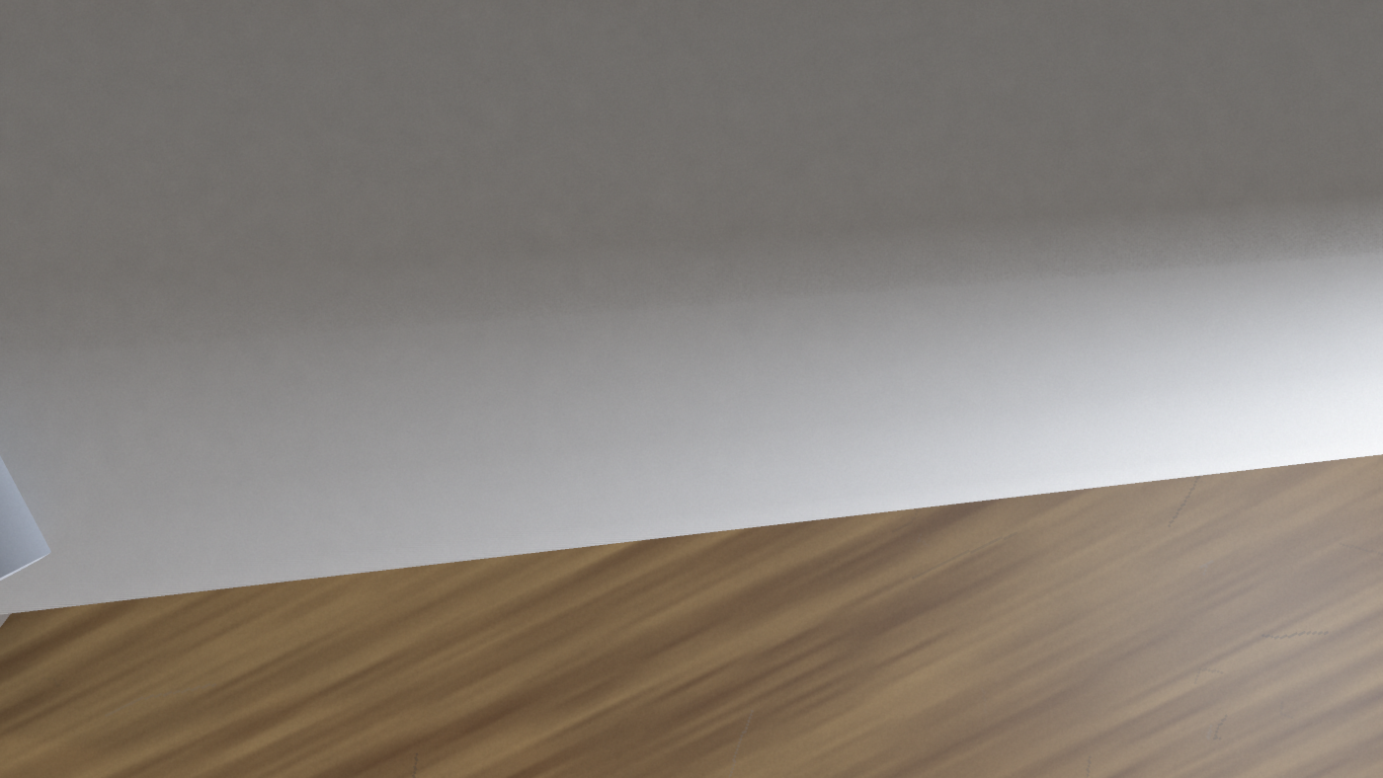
camera depth of the spot at pixel 90,748 - 40.5 in.
the spot at pixel 1374,78 depth from viewpoint - 19.3 in.
viewer distance to the spot at pixel 610,576 - 40.4 in.
the spot at pixel 429,263 z distance from camera - 16.1 in.
measured distance the spot at pixel 610,576 to the spot at pixel 109,657 - 4.2 in.
the spot at pixel 414,678 distance to camera - 40.5 in.
